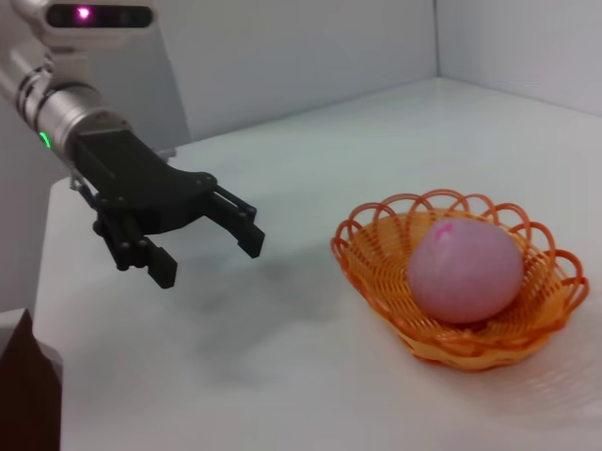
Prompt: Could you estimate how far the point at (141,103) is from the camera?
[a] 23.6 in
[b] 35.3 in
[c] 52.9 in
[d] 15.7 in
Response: b

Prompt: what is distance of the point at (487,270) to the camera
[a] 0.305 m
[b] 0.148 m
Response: a

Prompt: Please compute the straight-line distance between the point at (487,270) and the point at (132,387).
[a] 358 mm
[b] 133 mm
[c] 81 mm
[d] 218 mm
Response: d

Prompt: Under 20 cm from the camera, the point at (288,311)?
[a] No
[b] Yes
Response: a

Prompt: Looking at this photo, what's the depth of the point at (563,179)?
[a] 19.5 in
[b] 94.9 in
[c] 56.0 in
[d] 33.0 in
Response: a

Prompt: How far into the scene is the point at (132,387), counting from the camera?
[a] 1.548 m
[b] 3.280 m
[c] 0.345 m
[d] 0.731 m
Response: c

